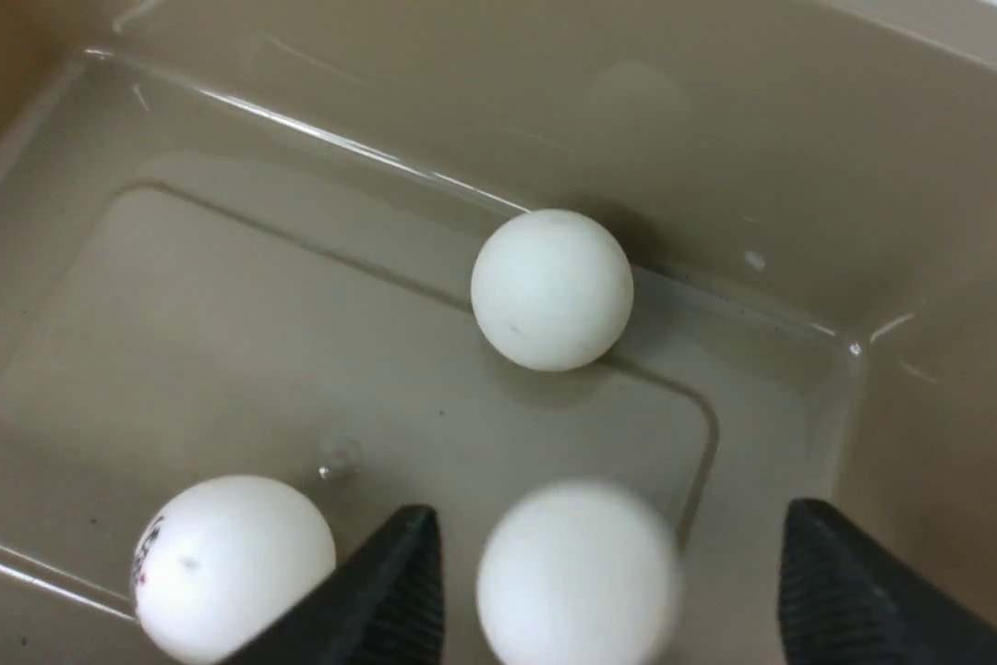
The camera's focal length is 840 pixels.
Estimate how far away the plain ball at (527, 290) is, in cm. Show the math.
Physical span ≈ 4.1 cm
Endpoints: (471, 290), (633, 290)
Span in pixels = 633 − 471 = 162 px
Depth = focal length × physical span ÷ span in pixels = 840 × 4.1 ÷ 162 = 21.3 cm
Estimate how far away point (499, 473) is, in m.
0.218
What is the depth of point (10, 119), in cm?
23.5
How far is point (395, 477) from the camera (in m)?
0.215
